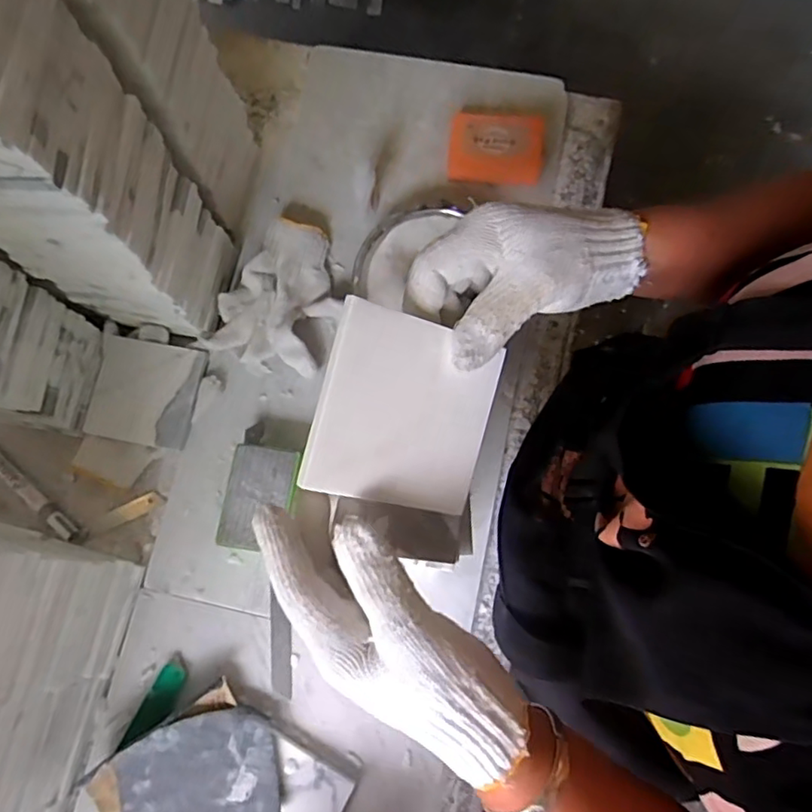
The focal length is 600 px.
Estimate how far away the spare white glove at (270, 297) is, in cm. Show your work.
Opposite edges: (312, 225), (253, 369)
True size ≈ 15.5 cm
Size in the image = sqrt((312 - 253)^2 + (369 - 225)^2) = 156 px
Depth = focal length * true size / size in the image = 600 * 15.5 / 156 = 59.6 cm
